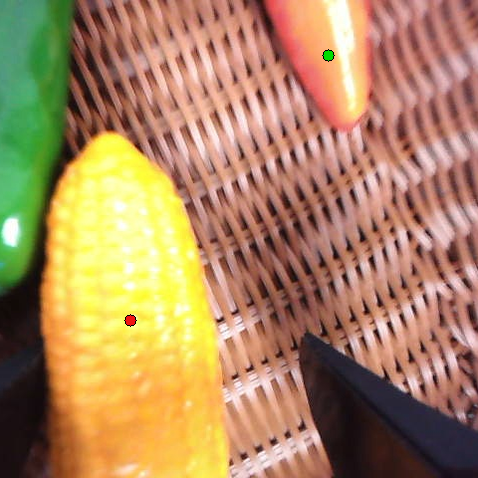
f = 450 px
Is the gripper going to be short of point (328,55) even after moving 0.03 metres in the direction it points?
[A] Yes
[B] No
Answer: [A] Yes
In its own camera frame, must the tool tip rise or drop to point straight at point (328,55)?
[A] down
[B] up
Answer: [B] up
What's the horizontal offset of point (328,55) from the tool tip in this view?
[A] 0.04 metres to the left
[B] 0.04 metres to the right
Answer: [B] 0.04 metres to the right
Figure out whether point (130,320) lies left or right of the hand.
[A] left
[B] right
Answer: [A] left
